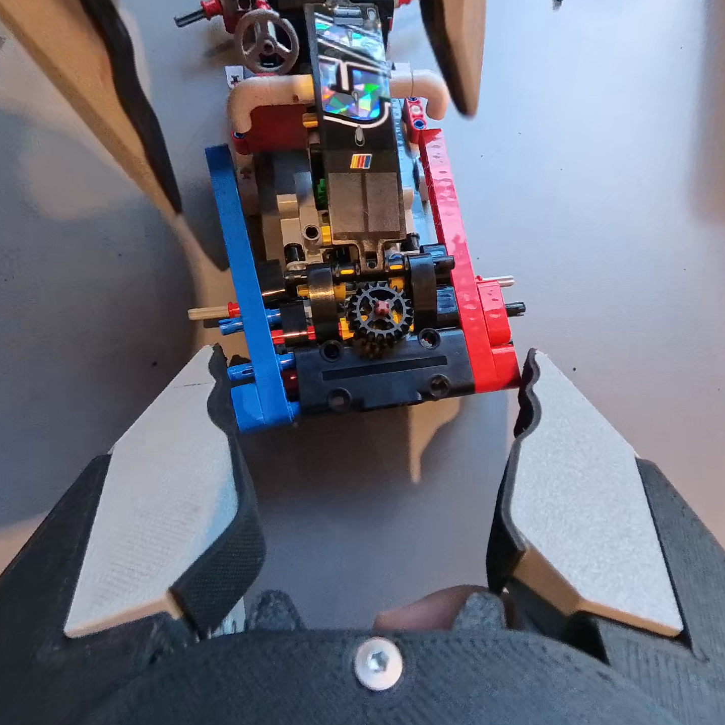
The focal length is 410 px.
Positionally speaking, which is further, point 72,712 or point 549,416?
point 549,416

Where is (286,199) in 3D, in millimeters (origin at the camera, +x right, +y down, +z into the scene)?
(-28, -60, 157)

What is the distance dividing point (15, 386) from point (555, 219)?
254 mm

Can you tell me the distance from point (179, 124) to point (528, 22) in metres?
0.21

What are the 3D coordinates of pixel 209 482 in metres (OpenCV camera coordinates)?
(-0.030, 0.024, 0.079)

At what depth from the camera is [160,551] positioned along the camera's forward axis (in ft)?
0.22

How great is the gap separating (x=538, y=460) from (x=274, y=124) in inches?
5.67

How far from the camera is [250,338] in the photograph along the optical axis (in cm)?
13.1

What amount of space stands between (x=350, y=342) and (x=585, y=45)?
9.71 inches

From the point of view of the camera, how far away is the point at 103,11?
0.315 feet

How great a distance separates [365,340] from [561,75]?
21.8cm

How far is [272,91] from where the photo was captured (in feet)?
0.46

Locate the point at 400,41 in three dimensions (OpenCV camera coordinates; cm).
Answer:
(2.1, -17.6, 23.4)

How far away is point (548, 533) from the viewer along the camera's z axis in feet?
0.22

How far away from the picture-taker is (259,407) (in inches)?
4.96

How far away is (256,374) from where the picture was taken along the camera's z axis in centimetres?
12.8

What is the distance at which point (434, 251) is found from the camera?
0.14 m

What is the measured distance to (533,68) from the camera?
0.771ft

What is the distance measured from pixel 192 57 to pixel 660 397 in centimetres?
28.6
